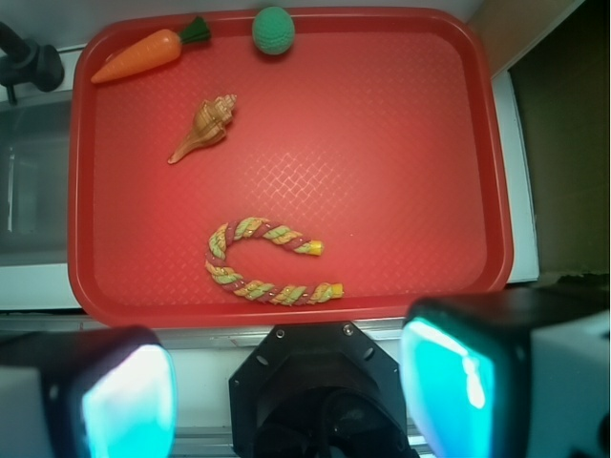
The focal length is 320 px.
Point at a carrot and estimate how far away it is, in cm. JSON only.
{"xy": [143, 54], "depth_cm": 27.9}
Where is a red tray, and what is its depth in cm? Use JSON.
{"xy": [401, 143], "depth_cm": 29.3}
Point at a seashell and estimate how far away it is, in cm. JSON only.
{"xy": [203, 127], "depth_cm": 26.7}
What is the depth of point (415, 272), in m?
0.281
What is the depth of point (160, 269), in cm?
27.4
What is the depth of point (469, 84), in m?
0.299
